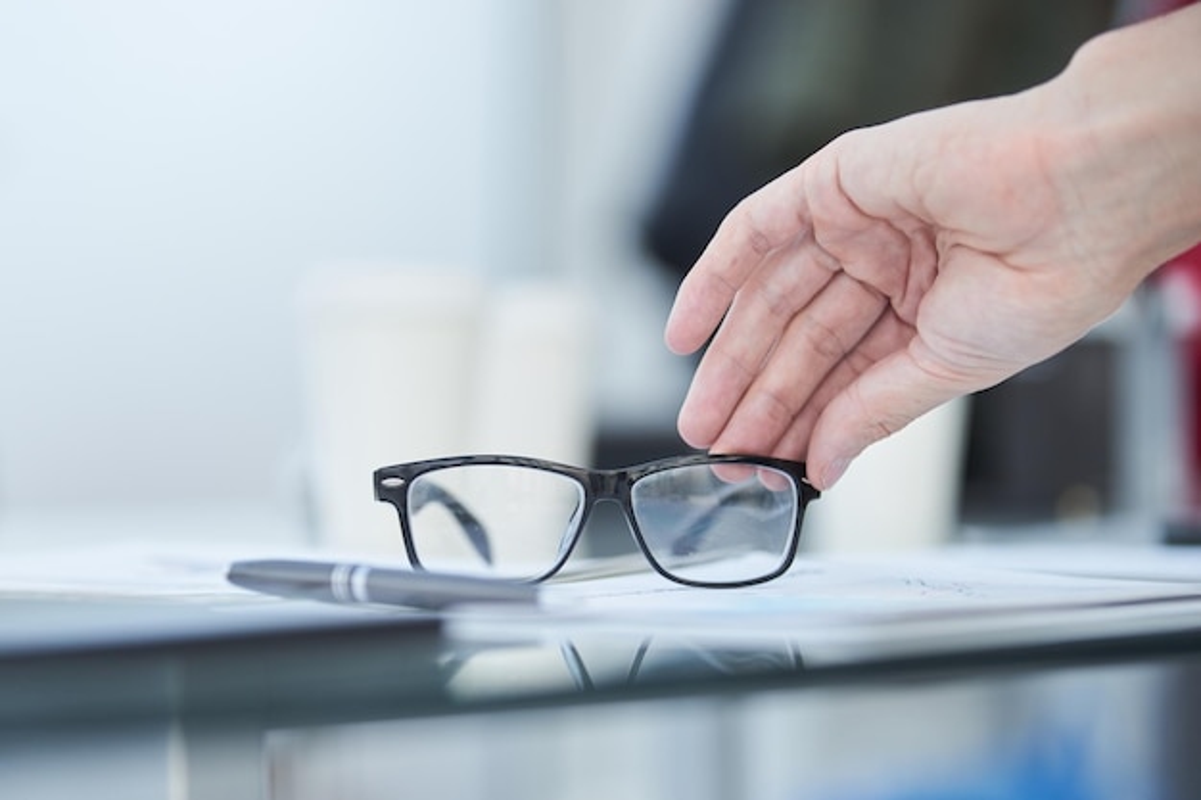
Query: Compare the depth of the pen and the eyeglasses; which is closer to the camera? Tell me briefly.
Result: Going with the pen.
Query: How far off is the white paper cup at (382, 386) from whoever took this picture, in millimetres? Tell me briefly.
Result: Around 774 mm.
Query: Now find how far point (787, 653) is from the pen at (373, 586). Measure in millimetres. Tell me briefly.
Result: Somewhere around 123 mm.
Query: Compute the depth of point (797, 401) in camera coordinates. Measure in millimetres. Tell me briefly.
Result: I'd say 661 mm.
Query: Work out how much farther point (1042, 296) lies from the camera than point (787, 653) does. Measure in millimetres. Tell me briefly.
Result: 108 mm behind.
